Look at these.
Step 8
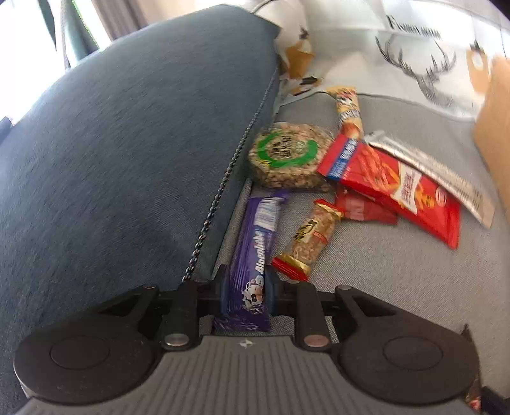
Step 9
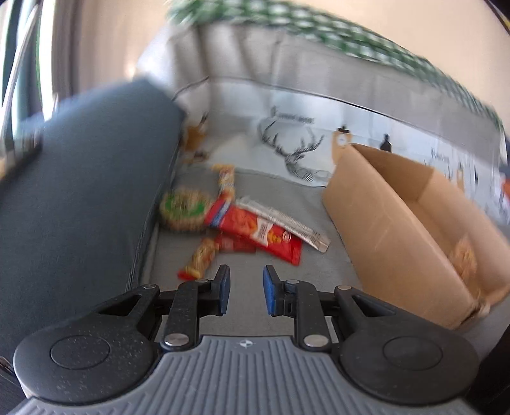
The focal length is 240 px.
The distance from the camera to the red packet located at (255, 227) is 13.5 in.
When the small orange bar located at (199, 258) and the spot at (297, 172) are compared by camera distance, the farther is the spot at (297, 172).
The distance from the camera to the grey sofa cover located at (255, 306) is 10.2 in.
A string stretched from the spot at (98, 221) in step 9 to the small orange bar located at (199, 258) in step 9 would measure 6.0 in.
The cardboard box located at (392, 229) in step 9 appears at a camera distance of 10.0 in.
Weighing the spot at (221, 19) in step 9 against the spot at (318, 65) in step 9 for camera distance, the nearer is the spot at (221, 19) in step 9.
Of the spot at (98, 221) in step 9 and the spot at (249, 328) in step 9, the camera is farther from the spot at (249, 328) in step 9.
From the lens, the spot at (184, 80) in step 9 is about 17.0 in away.
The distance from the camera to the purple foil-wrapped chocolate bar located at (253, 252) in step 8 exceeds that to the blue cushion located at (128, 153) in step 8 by 2.0 in.
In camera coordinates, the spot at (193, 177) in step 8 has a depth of 5.9 in.
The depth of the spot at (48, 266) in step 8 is 2.5 in.
